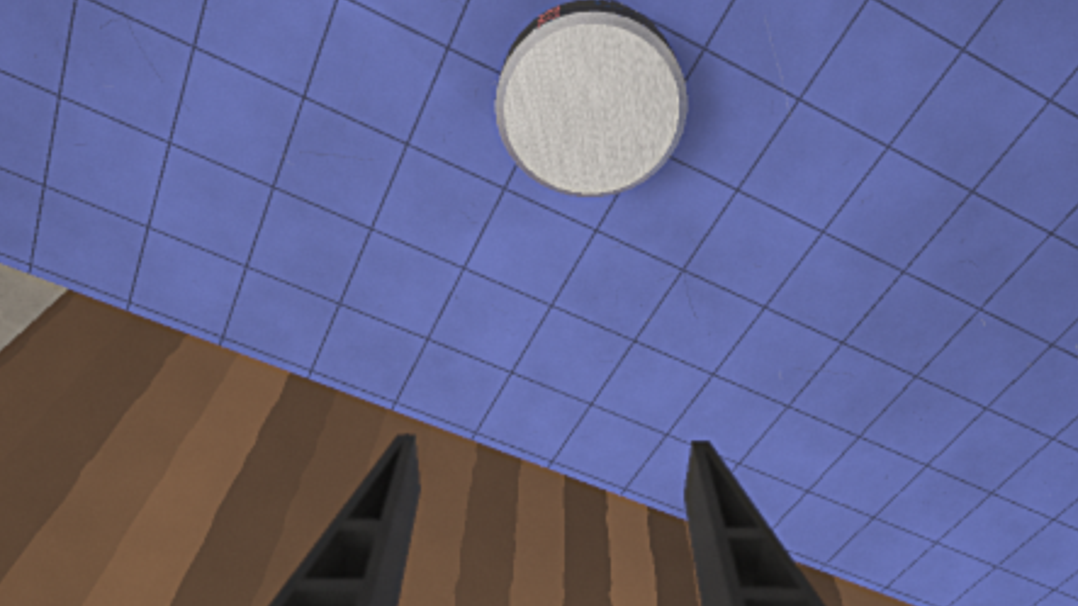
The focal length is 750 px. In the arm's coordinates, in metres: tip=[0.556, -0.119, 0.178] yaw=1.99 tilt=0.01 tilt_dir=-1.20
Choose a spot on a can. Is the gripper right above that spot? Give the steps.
Can: at (590, 98)
Spot straight below the gripper: (563, 90)
Error right in the picture ≈ 0.012 m
Error up in the picture ≈ -0.003 m
Picture right, in the arm's axes = (cos(yaw), sin(yaw)) = (cos(1.99), sin(1.99)) = (-0.407, 0.913)
Picture up, in the arm's axes = (-sin(yaw), cos(yaw)) = (-0.913, -0.407)
Move = error right * picture right + error up * picture up = 0.012 * (-0.407, 0.913) + (-0.003) * (-0.913, -0.407) = (-0.002, 0.012) m
New position = tip + move = (0.556, -0.119) + (-0.002, 0.012) = (0.554, -0.107) m
Distance to move = sqrt((-0.002)^2 + 0.012^2) = 0.012 m
Lined up (within 0.02 m)? 0.012 < 0.02, so yes
